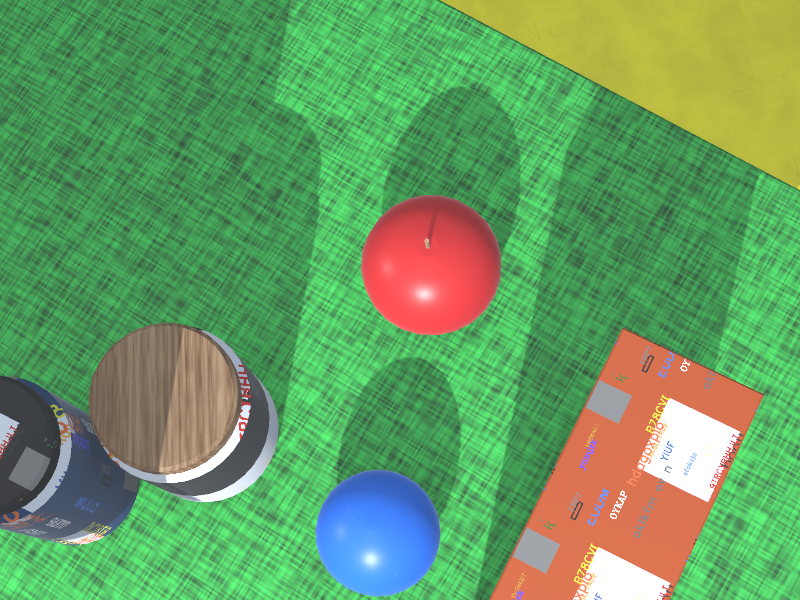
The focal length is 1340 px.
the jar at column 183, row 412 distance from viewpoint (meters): 0.658
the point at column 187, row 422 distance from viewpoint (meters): 0.657
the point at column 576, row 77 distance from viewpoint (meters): 0.810
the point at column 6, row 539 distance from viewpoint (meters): 0.763
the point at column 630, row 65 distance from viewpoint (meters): 1.605
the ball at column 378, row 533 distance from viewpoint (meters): 0.683
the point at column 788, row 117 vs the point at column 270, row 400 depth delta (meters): 0.821
